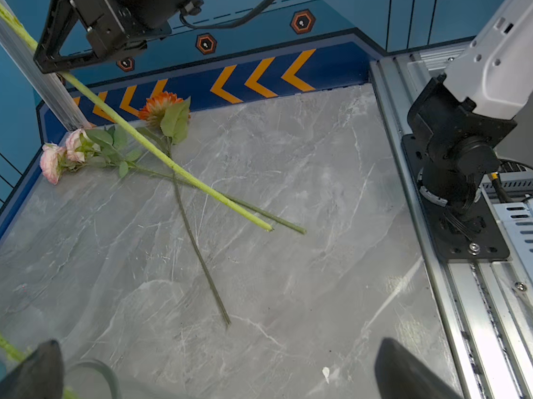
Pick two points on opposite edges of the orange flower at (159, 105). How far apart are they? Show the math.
Physical span ≈ 7.7 cm
Opposite edges: (145, 120), (172, 93)
Span in the image = √((172 - 145)² + (120 - 93)²) = 38 px
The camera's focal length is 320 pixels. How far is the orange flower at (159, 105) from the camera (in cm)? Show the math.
Distance from the camera = focal length · physical span / span in the image = 320 · 7.7 / 38 = 64.8 cm
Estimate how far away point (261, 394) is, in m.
0.35
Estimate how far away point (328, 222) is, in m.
0.45
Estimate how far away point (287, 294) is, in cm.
40.6
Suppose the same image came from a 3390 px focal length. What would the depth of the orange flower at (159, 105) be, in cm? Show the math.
Distance from the camera = focal length · physical span / span in the image = 3390 · 7.7 / 38 = 686.9 cm
